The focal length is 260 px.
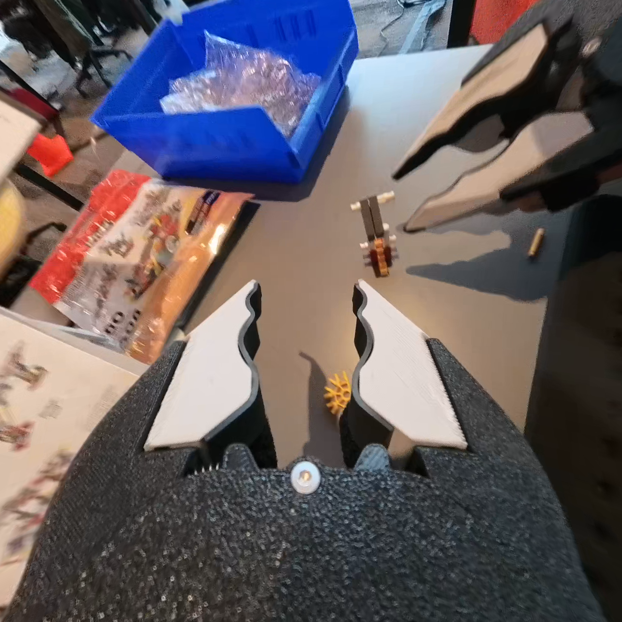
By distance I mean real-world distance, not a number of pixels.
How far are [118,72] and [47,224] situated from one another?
6.275 feet

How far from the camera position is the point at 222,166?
1.130ft

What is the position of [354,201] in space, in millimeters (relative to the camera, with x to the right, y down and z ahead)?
(49, -123, 294)

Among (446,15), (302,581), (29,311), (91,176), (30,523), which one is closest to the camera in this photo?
(302,581)

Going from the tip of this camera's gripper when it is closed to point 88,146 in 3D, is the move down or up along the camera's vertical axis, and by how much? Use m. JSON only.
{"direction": "up", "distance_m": 1.432}

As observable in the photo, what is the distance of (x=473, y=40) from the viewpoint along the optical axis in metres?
1.312

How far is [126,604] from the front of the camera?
0.037 meters

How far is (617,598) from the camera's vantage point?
0.426 feet

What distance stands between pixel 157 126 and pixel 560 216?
42.5 cm

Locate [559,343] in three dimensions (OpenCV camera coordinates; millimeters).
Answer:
(167, 22, 175)

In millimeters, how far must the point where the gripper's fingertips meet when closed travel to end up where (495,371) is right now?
159

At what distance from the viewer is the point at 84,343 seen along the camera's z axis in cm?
18.1

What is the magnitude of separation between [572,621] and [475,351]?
0.191 meters

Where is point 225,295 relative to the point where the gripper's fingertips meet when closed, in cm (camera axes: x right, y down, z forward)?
(-9.9, -0.3, 15.3)

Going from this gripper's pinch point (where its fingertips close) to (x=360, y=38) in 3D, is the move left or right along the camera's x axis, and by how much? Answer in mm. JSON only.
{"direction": "right", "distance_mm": 307}

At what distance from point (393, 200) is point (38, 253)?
258.2 cm

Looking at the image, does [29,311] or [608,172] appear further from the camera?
[29,311]

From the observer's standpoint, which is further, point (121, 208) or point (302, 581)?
point (121, 208)

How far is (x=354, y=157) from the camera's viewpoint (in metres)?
0.317

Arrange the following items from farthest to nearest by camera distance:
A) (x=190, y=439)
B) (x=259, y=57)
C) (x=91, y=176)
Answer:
(x=91, y=176) → (x=259, y=57) → (x=190, y=439)

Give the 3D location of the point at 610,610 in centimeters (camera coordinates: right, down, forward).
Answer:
(14.9, 14.8, 12.9)

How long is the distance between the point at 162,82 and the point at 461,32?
4.425ft

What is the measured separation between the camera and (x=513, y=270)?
21.8 cm

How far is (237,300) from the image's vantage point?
114mm

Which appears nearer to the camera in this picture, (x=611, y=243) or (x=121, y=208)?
(x=611, y=243)

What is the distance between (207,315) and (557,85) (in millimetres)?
332

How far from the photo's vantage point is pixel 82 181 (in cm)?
210.2
